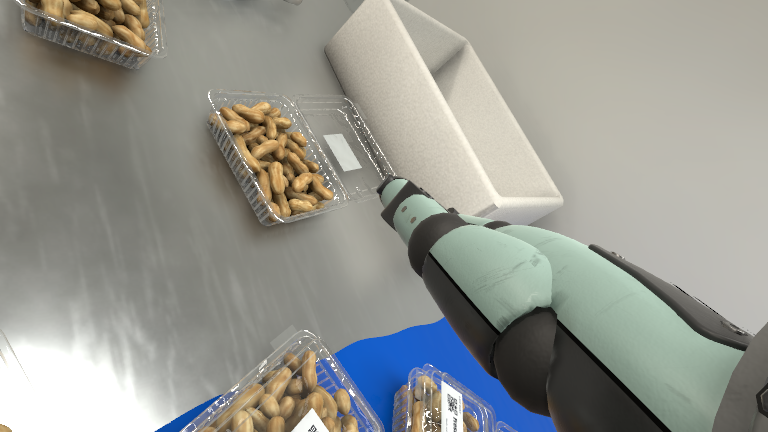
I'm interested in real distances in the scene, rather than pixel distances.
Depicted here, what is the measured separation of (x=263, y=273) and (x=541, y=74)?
774mm

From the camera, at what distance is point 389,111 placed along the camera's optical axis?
0.696m

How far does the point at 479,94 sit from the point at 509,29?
0.656 feet

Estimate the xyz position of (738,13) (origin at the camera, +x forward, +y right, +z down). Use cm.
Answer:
(74.0, 60.0, -34.3)

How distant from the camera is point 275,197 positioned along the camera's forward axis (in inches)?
19.11

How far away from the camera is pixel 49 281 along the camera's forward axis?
12.43 inches

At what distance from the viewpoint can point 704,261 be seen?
77.0 cm

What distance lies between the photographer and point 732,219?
0.745 m

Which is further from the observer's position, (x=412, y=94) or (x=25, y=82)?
(x=412, y=94)

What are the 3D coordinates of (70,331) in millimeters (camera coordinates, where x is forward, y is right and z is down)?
(309, -222, 82)

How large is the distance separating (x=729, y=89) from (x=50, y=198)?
3.166 ft

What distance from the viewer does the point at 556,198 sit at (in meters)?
0.804

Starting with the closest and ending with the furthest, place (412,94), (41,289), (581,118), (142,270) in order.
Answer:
(41,289)
(142,270)
(412,94)
(581,118)

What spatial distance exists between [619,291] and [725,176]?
87.9 centimetres

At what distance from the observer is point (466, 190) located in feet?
2.026

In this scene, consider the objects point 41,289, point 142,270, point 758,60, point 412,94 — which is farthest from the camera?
point 758,60

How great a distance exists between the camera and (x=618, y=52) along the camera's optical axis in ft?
2.802

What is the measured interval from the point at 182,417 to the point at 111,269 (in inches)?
5.08

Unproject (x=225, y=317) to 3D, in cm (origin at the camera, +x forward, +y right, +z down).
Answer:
(39.7, -14.4, 9.2)

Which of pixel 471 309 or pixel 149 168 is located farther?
pixel 149 168

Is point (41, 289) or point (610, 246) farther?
point (610, 246)

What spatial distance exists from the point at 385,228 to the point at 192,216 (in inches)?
11.35

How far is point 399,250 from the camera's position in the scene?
63.9 centimetres
